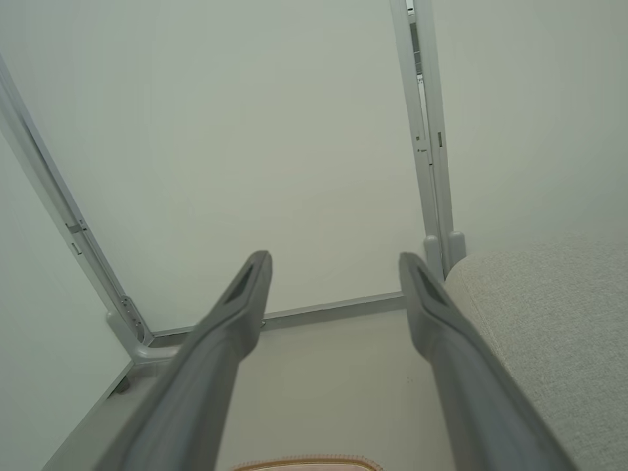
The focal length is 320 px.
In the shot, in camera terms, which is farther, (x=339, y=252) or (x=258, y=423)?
(x=339, y=252)

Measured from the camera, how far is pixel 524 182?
761 mm

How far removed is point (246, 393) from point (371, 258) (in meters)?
0.487

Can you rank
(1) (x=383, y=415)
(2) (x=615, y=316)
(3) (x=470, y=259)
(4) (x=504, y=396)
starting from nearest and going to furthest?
(4) (x=504, y=396)
(2) (x=615, y=316)
(3) (x=470, y=259)
(1) (x=383, y=415)

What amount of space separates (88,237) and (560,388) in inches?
43.64

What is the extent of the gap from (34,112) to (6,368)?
2.085ft

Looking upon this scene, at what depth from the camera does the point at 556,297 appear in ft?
1.183

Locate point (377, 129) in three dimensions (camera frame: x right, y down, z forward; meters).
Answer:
(0.153, -0.253, 0.763)

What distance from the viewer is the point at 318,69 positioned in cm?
72.7

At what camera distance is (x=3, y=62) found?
0.786m

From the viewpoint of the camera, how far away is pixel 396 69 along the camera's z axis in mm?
710

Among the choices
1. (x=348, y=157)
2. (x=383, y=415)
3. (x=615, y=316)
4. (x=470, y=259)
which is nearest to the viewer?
(x=615, y=316)

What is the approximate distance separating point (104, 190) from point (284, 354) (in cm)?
68.9

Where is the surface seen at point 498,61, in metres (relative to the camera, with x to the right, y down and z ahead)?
(0.400, -0.380, 0.674)

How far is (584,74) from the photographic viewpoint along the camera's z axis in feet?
2.153

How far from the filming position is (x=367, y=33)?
0.690 m

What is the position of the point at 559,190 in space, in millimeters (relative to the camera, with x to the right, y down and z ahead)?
(600, -111, 756)

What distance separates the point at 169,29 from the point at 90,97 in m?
0.273

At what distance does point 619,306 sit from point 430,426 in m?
0.436

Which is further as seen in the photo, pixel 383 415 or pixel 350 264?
pixel 350 264

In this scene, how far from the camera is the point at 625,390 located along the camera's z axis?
24.4cm

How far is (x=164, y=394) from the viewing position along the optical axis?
2.50 inches

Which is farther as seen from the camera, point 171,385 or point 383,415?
point 383,415
